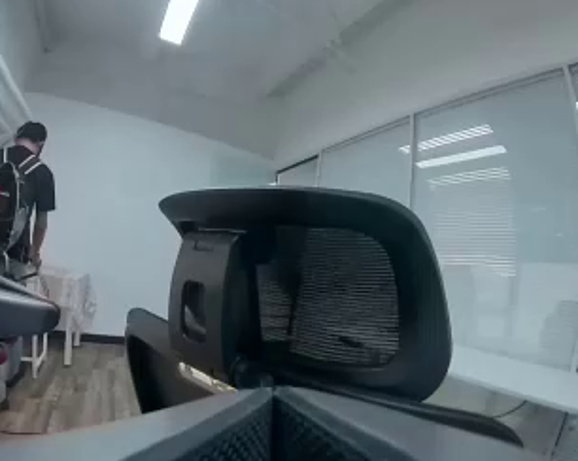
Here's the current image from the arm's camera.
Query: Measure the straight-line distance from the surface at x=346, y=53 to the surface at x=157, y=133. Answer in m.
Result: 2.03 meters
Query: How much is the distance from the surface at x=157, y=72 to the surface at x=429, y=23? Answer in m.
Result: 2.60 meters
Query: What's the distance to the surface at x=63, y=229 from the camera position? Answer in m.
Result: 2.24 meters
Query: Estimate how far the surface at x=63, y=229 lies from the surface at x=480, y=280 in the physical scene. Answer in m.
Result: 3.28 meters
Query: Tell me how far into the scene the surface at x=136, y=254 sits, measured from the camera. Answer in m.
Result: 2.58 meters
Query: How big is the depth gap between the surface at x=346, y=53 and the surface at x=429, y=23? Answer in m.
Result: 0.74 meters
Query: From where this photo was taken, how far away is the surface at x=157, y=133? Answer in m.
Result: 2.75 meters
